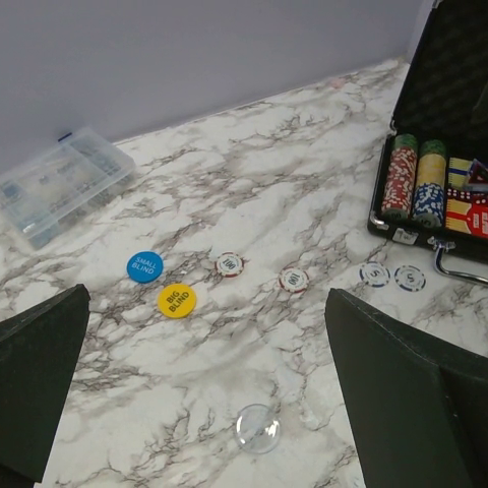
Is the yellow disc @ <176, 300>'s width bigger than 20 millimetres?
Yep

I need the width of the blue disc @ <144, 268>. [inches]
About 1.9 inches

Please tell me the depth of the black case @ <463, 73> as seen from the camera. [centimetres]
About 57.0 centimetres

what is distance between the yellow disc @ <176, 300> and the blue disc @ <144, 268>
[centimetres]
About 6.9 centimetres

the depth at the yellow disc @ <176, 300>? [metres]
About 0.517 metres

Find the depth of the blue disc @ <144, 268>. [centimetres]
About 54.8 centimetres

